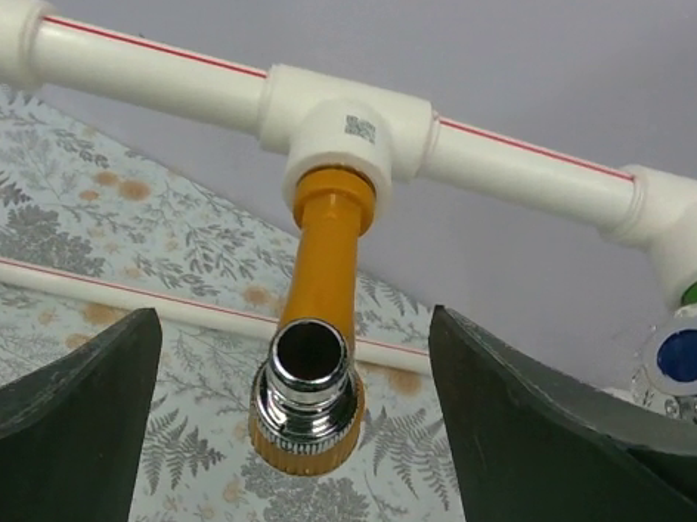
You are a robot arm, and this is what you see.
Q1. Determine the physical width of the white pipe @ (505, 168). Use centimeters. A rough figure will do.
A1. About 2 cm, judging by the image.

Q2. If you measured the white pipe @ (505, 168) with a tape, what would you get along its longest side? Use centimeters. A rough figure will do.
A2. I'd guess 8 cm.

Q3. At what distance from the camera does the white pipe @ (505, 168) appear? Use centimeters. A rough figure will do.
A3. Close to 22 cm.

